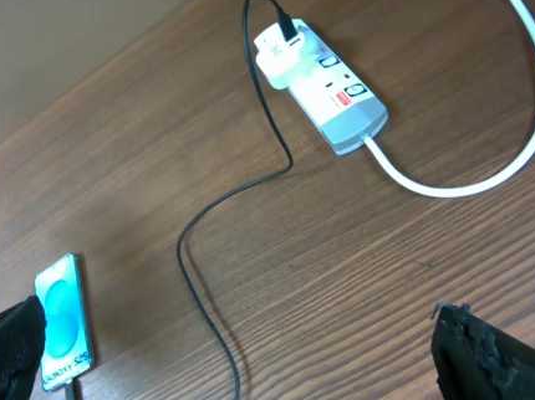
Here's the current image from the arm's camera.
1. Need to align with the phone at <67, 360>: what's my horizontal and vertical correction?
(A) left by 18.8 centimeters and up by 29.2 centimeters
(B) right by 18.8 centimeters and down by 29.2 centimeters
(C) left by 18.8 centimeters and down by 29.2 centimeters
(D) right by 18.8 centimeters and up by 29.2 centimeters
(C)
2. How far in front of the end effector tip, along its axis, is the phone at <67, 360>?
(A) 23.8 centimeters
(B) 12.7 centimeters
(A)
